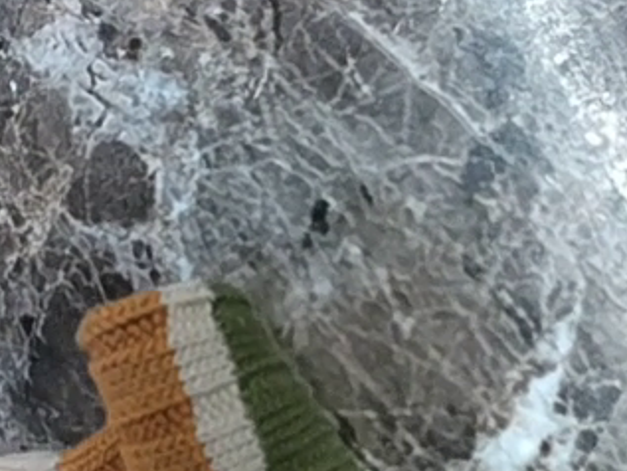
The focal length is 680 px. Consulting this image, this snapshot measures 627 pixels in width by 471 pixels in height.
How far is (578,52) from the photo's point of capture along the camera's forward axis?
0.101 metres

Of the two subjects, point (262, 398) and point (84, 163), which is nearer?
point (262, 398)

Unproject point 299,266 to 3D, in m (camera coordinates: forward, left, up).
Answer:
(0.106, 0.002, -0.005)

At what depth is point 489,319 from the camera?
0.099 m

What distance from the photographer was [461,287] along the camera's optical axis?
0.100 meters

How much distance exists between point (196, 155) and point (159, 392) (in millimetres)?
46

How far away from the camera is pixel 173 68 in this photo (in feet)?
0.376

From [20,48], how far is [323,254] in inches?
2.91

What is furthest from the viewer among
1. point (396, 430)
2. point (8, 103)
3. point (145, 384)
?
point (8, 103)

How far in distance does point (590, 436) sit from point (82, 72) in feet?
0.351

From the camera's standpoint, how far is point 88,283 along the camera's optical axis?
0.113 meters

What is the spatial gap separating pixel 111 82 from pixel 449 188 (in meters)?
0.063

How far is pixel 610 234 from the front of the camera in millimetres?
96

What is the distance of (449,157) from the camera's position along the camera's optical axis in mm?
103

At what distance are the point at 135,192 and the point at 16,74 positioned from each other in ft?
0.125

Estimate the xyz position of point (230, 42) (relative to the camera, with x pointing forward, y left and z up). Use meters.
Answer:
(0.113, 0.014, 0.033)

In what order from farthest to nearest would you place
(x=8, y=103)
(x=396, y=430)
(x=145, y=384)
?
(x=8, y=103) → (x=396, y=430) → (x=145, y=384)

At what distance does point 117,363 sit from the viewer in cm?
8.0

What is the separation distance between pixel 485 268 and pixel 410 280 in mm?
12

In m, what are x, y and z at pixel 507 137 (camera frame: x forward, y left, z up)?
(0.101, -0.030, 0.015)

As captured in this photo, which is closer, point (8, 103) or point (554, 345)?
point (554, 345)

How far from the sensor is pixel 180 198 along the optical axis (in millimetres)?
111
